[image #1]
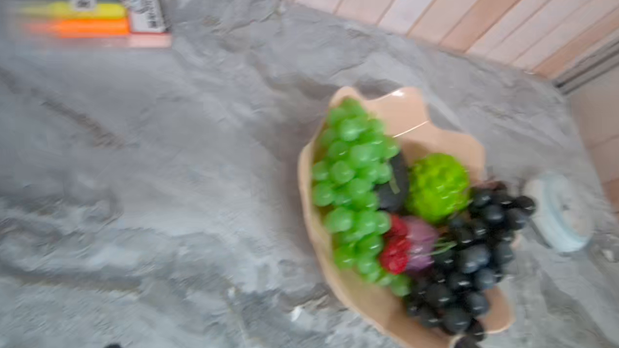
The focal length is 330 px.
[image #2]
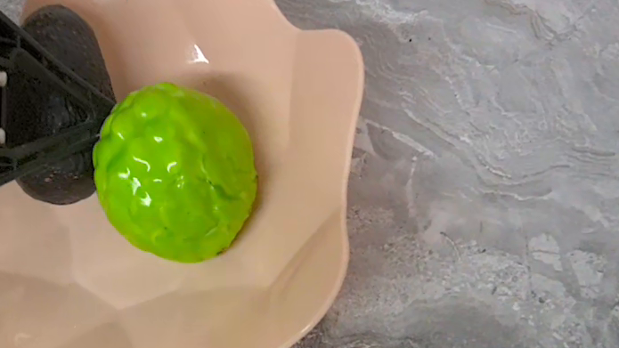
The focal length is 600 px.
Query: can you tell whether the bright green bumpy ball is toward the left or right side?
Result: left
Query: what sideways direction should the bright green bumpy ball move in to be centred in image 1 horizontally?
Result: left
